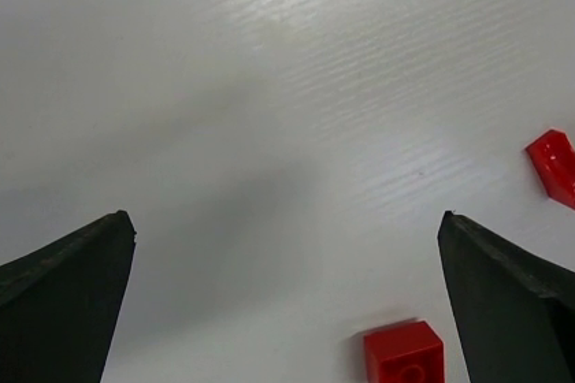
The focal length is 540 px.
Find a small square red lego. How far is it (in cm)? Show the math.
Pixel: (404, 353)
Edge pixels: (367, 376), (442, 358)
Size in the image = sqrt((442 - 367)^2 + (376 - 358)^2) = 77 px
Real size ≈ 3.5 cm
Distance = focal length * real size / size in the image = 540 * 3.5 / 77 = 24.5 cm
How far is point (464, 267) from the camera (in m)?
0.127
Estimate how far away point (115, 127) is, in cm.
20.0
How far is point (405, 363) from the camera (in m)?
0.239
